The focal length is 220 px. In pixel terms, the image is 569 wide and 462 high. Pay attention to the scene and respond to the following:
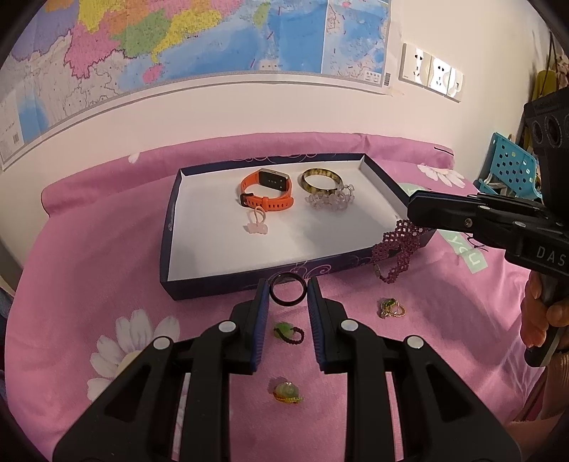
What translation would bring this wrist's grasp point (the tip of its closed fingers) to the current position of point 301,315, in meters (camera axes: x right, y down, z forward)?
(0.013, 0.038, 0.043)

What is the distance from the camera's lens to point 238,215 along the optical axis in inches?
9.97

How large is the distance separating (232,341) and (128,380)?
4.2cm

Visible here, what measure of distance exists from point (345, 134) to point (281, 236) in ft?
0.892

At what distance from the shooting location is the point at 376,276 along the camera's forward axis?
199 mm

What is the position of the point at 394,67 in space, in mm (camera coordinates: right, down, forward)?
(214, -322, 307)

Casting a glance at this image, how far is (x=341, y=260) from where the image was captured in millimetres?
193

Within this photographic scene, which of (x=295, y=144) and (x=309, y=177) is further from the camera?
(x=295, y=144)

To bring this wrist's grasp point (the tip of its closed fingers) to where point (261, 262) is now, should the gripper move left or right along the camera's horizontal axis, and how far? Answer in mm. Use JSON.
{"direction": "left", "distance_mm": 24}

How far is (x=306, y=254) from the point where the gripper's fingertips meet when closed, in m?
0.093

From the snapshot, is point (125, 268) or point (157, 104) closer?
point (125, 268)

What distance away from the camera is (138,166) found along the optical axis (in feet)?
0.971

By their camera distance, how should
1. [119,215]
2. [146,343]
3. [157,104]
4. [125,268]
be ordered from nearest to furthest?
[146,343] → [125,268] → [119,215] → [157,104]

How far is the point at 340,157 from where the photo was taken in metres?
0.332

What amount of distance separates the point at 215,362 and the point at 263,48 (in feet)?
1.233

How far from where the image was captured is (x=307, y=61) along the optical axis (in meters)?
0.282

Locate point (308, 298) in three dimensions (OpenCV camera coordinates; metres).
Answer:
(0.011, 0.035, 0.108)

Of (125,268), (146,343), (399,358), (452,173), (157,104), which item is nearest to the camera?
(399,358)

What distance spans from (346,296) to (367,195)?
0.561ft

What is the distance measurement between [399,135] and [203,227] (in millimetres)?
456

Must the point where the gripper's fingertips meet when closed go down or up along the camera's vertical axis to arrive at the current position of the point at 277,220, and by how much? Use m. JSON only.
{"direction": "up", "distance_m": 0.044}

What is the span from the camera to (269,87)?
11.88 inches

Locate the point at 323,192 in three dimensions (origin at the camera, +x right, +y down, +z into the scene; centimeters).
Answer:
(4.8, -4.9, 28.4)

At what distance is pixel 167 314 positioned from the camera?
16.1 centimetres

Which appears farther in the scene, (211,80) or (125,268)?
(211,80)

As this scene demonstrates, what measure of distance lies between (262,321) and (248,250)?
0.132 meters

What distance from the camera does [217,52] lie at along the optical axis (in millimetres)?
238
